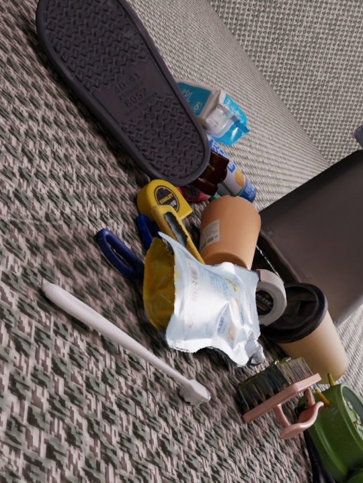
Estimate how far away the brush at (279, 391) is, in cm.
65.1
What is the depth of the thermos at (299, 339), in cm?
80.9
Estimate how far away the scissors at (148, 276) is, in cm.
59.4
